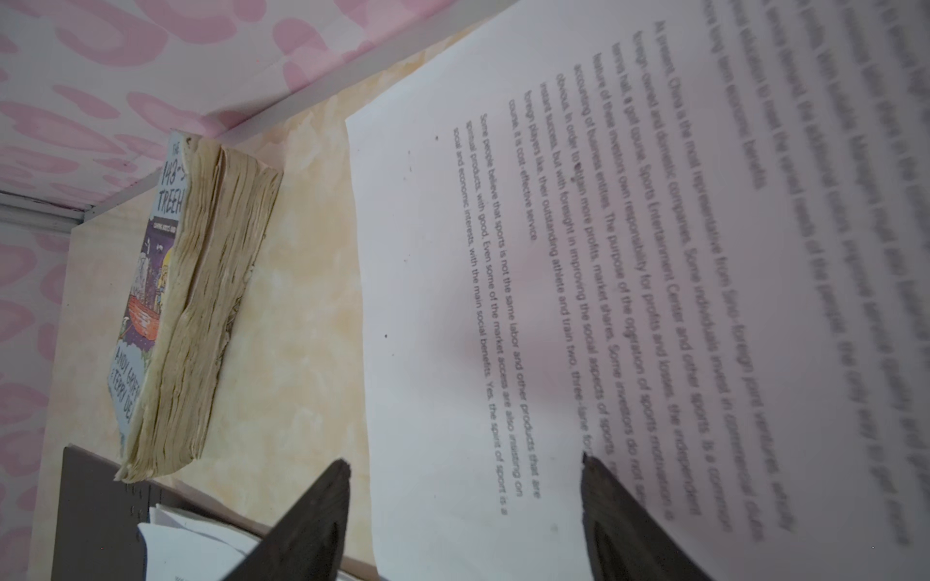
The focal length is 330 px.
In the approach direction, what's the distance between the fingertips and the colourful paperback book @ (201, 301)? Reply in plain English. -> The colourful paperback book @ (201, 301) is 11.0 cm ahead.
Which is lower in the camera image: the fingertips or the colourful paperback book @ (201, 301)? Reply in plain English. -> The fingertips are lower in the camera image.
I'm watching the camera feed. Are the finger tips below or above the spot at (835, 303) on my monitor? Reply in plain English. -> In the photo, the finger tips are below the spot at (835, 303).
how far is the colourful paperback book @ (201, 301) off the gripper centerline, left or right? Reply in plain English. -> Best guess: 15.2 cm left.
